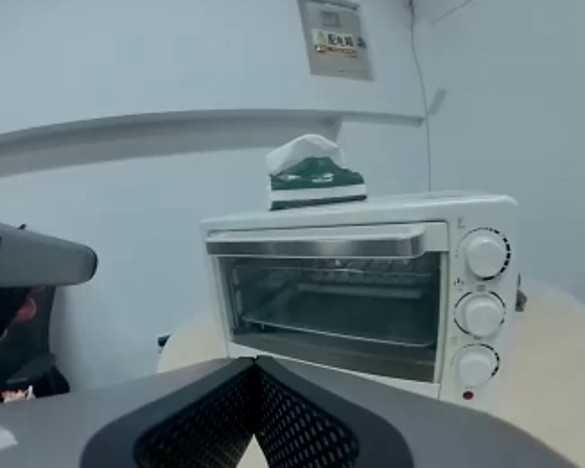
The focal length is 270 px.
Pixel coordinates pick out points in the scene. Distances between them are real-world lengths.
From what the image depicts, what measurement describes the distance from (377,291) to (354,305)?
0.041m

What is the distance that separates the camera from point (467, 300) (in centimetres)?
25.8

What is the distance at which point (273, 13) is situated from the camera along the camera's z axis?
3.778 feet

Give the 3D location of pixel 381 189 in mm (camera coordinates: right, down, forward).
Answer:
(513, -255, 1529)

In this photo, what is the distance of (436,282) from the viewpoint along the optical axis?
0.307 m

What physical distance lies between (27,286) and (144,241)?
1.149 meters

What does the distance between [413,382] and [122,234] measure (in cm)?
119.6

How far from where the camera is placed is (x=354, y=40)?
4.505 feet

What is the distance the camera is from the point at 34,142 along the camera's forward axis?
33.81 inches

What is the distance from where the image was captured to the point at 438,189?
1.631 m

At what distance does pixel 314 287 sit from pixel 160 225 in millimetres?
976

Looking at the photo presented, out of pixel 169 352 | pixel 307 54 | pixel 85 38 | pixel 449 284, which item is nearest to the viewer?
pixel 449 284

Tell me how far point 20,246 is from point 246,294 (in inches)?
15.08

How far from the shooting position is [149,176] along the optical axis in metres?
1.098

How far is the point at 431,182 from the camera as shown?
65.58 inches

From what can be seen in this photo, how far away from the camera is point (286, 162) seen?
44.6 centimetres

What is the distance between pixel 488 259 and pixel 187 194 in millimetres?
1173

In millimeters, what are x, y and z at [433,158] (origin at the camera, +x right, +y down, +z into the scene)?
(912, -476, 1634)

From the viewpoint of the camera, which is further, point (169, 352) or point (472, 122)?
point (472, 122)

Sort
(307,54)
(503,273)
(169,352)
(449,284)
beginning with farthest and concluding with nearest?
1. (307,54)
2. (169,352)
3. (449,284)
4. (503,273)

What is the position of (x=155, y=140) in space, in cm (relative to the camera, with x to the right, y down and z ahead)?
(-61.8, -42.7, 109.3)

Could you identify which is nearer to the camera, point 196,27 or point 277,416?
point 277,416

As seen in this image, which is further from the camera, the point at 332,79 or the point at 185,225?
the point at 332,79
